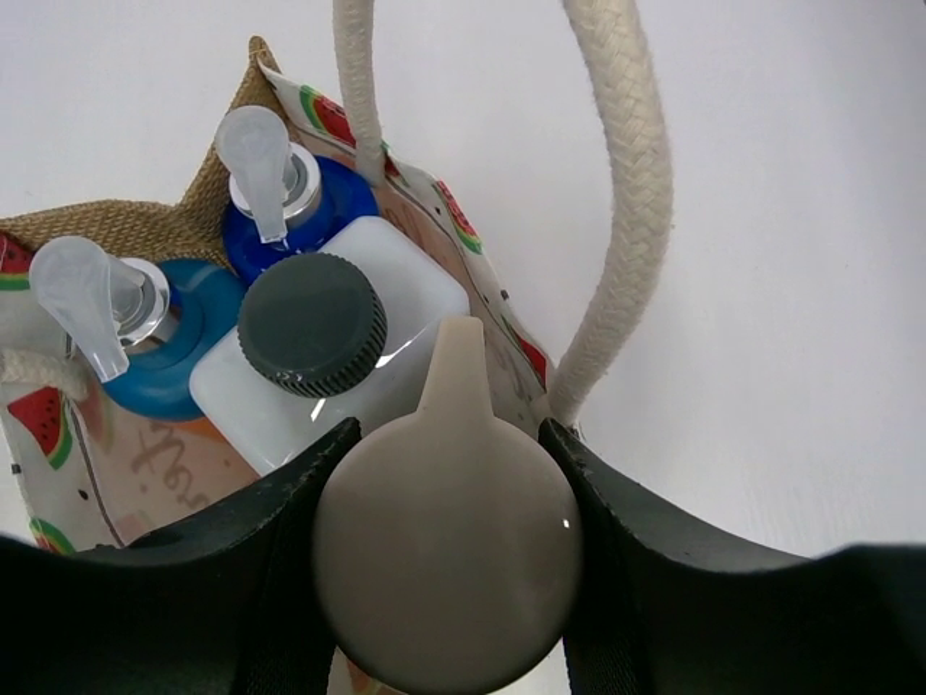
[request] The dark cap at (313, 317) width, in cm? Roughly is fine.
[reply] Looks like 4 centimeters.
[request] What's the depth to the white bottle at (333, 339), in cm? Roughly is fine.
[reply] Its depth is about 13 centimeters.
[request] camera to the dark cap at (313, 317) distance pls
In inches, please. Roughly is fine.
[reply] I'd say 5 inches.
